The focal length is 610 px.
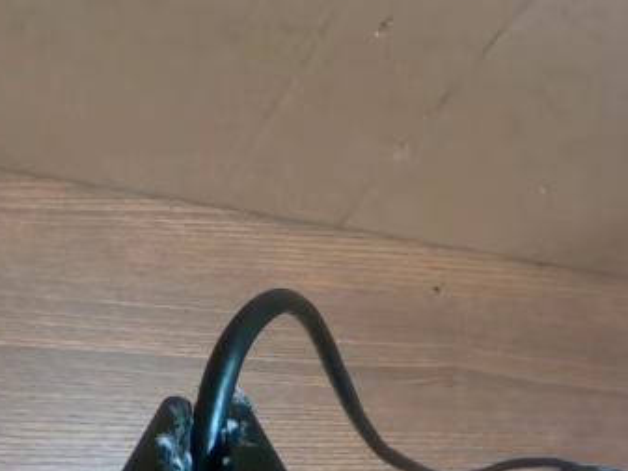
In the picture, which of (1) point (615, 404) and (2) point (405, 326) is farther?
(1) point (615, 404)

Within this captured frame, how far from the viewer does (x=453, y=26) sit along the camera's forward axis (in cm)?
49.4

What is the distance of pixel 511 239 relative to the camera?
2.526 feet

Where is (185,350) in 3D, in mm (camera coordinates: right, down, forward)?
(-104, 93, 479)

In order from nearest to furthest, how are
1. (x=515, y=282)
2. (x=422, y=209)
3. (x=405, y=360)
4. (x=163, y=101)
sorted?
(x=163, y=101) → (x=405, y=360) → (x=422, y=209) → (x=515, y=282)

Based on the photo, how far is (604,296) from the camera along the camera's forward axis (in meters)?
0.853

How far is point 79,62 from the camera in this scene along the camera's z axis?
1.413 ft

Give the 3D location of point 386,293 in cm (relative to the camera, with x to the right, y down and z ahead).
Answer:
(7.1, 5.9, 64.3)

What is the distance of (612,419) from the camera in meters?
0.701

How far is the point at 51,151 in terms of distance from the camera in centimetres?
48.9

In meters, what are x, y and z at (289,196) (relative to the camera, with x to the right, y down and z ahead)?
(-0.026, -0.039, 0.611)

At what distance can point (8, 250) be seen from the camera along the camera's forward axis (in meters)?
0.448

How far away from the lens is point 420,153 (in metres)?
0.606

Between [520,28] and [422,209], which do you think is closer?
[520,28]

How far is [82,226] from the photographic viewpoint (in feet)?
1.634

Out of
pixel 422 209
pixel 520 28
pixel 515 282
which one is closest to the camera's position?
pixel 520 28

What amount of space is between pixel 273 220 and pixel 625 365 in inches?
18.19

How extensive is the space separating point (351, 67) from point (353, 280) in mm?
223

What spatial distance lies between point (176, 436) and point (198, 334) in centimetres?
42.9

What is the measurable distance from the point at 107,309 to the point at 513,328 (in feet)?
1.498

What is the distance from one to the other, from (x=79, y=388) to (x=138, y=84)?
0.771 ft

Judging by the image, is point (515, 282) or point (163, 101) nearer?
point (163, 101)

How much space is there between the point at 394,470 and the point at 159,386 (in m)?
0.207
